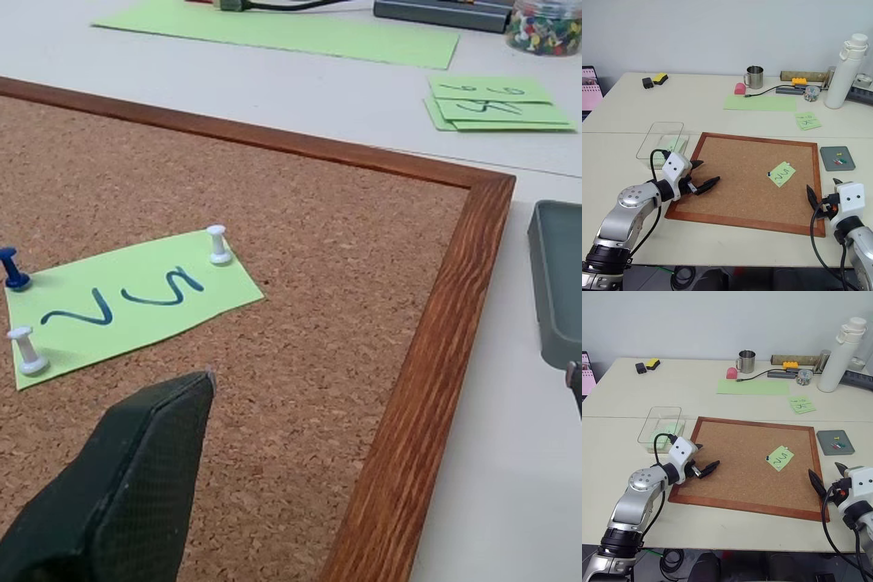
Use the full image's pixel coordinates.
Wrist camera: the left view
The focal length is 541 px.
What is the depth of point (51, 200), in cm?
22.3
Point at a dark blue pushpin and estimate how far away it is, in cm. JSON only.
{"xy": [11, 267], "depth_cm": 17.6}
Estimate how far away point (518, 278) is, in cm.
20.8
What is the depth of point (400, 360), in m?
0.166
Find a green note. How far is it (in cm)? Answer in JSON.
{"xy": [127, 303], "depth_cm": 17.9}
